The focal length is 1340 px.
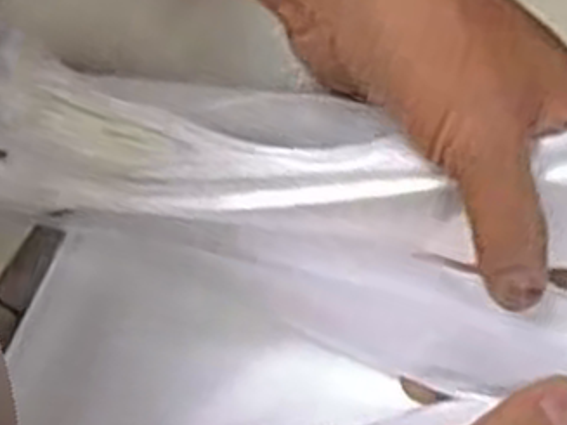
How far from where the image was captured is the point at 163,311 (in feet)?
1.617

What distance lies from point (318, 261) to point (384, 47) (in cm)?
7.9

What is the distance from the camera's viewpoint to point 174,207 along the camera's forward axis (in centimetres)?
43.2

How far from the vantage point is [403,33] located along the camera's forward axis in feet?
1.233

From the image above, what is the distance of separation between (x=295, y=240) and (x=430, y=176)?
0.159 ft

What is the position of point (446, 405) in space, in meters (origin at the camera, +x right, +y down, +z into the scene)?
(0.054, 0.064, 0.444)

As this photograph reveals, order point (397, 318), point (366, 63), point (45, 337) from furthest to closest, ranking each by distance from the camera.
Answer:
point (45, 337)
point (397, 318)
point (366, 63)

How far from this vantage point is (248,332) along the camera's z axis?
18.86 inches

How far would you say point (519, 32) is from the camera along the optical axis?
39.2 centimetres

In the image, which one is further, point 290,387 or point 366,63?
point 290,387

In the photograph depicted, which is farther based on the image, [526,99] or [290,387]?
[290,387]

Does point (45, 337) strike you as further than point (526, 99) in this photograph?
Yes

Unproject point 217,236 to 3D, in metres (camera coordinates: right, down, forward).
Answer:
(-0.020, 0.008, 0.433)

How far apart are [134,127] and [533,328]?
0.456ft

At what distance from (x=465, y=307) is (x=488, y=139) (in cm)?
6.6

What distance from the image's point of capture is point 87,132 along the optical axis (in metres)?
0.435

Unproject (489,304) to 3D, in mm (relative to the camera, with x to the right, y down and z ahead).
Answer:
(65, 29, 424)

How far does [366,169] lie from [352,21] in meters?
0.051

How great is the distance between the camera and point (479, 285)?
0.420 metres

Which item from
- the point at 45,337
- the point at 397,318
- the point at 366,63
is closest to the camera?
the point at 366,63

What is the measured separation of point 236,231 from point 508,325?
9.0 cm

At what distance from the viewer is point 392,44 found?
1.248 feet

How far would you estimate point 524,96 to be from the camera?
391 mm
